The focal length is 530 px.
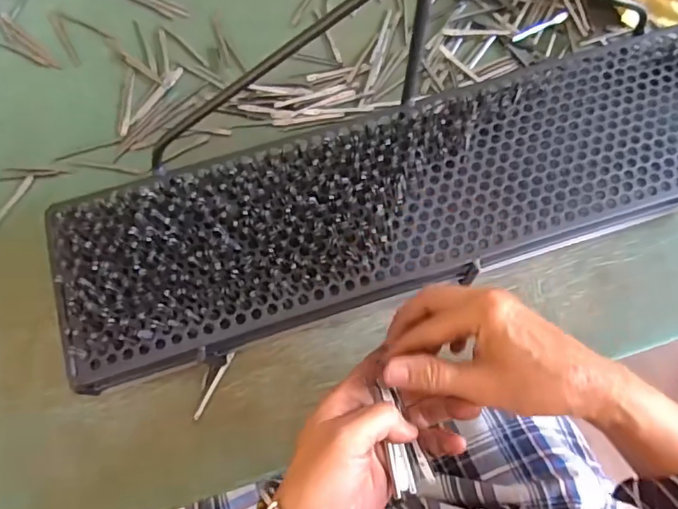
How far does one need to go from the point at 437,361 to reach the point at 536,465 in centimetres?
20.9

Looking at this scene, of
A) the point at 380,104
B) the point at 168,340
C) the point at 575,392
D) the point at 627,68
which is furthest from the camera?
the point at 380,104

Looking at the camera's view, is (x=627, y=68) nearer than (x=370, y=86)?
Yes

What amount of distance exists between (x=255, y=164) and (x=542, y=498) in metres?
0.353

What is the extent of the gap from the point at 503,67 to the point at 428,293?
28.7 centimetres

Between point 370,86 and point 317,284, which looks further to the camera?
point 370,86

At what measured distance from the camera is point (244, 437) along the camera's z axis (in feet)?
1.418

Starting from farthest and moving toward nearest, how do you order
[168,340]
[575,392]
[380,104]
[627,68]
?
[380,104], [627,68], [168,340], [575,392]

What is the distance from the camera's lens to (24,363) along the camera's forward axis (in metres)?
0.456

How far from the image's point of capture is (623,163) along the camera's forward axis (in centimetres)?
41.2

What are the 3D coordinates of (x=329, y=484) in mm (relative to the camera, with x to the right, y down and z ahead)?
(-4, 127, 293)

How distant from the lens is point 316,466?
0.293 m

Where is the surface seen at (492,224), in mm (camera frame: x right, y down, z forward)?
(119, -23, 403)

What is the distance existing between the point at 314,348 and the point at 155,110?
276mm

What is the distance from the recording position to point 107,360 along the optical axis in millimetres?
388

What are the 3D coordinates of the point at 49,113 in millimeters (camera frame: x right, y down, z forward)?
(-274, -134, 519)

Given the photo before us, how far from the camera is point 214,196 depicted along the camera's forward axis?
0.403 metres

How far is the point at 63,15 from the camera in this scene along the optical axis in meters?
0.554

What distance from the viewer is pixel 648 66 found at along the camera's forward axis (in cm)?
43.8

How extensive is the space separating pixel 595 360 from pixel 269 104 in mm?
364

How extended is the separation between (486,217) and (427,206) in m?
0.046

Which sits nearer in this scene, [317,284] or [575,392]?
[575,392]

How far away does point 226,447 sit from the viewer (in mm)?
431
